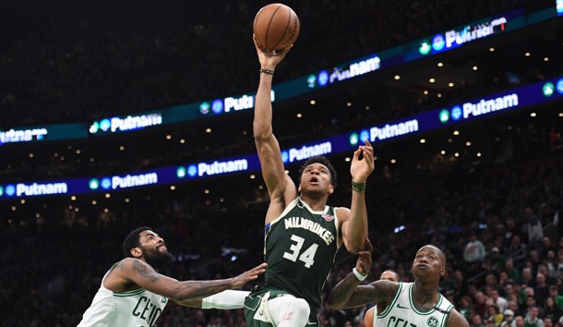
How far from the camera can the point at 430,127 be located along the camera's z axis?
27234 millimetres

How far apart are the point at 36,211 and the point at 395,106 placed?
20.8m

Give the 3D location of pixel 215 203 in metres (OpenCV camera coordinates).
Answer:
(-3.20, 1.95, 40.47)

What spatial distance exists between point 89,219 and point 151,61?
8740mm

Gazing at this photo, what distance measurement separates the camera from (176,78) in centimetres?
4203

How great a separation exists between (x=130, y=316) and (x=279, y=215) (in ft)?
5.24

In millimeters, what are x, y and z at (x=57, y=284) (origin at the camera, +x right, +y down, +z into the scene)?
(-9250, 4978, 34500)

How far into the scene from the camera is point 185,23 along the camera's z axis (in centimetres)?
4453

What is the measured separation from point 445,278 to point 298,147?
14.1 meters

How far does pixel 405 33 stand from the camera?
1154 inches

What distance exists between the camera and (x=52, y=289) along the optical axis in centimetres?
3444

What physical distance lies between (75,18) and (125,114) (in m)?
11.8

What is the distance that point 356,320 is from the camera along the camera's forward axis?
17.2m

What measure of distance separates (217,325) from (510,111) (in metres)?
10.7

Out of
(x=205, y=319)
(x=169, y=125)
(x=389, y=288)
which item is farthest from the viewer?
(x=169, y=125)

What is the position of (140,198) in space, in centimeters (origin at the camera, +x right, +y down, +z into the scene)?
(-710, 175, 4209)

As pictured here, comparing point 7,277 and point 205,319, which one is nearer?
point 205,319

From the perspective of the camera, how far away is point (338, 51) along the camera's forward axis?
3562 centimetres

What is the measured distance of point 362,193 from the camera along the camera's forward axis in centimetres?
593

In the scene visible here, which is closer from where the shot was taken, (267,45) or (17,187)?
(267,45)

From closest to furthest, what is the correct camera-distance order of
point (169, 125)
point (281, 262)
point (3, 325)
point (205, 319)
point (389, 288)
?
1. point (281, 262)
2. point (389, 288)
3. point (205, 319)
4. point (3, 325)
5. point (169, 125)

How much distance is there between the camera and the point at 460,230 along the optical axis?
21.2 metres

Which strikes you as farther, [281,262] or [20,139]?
[20,139]
